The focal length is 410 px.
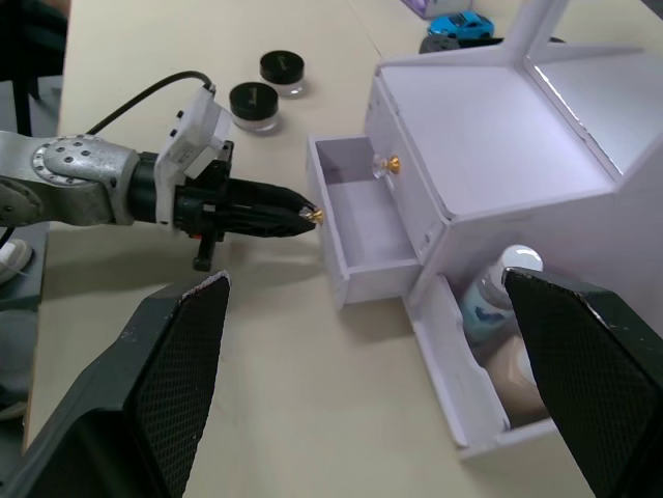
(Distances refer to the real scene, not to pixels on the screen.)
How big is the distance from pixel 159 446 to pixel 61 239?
0.35 m

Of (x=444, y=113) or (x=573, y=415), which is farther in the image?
(x=444, y=113)

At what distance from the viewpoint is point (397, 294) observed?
323 mm

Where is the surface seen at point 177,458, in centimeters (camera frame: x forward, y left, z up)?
(7.0, 2.7, -3.7)

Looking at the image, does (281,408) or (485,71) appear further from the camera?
(485,71)

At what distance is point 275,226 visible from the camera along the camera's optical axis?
1.056 feet

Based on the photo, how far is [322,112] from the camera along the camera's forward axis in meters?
0.47

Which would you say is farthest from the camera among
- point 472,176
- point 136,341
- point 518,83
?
point 518,83

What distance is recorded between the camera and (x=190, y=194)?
11.58 inches

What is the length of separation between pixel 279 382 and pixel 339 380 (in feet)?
0.14

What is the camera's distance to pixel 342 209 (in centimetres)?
37.6

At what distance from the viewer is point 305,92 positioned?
0.49 meters

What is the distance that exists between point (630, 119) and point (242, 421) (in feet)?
1.18

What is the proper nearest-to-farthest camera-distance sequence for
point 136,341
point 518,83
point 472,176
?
1. point 136,341
2. point 472,176
3. point 518,83

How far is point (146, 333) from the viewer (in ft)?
0.22

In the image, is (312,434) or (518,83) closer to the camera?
(312,434)

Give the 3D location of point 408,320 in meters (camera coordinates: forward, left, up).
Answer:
(0.332, -0.062, -0.062)

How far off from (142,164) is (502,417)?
290 mm

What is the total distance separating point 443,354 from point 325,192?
151mm

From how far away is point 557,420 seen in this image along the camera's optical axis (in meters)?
0.08

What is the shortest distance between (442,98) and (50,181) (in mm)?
286

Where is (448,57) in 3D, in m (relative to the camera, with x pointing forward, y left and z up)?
(0.331, -0.094, 0.152)

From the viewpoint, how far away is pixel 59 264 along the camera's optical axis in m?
0.33
